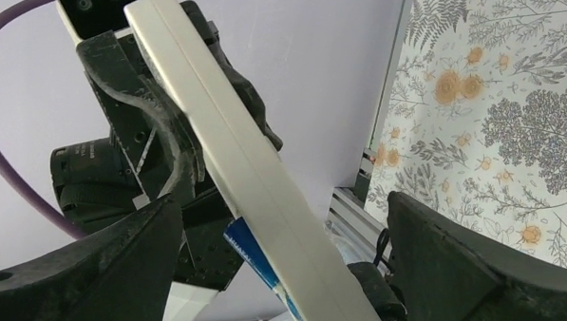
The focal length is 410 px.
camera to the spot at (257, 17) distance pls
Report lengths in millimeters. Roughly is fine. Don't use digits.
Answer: six hundred forty-five millimetres
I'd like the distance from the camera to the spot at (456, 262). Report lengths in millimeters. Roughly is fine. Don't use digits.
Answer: eighty-eight millimetres
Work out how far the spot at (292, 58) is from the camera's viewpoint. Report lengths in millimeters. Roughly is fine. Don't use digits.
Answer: six hundred eighty-five millimetres
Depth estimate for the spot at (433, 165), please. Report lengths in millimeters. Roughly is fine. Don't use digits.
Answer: five hundred fifty millimetres
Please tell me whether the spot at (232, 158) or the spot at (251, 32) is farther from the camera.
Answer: the spot at (251, 32)
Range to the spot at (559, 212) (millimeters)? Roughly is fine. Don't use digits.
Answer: three hundred eighty-nine millimetres
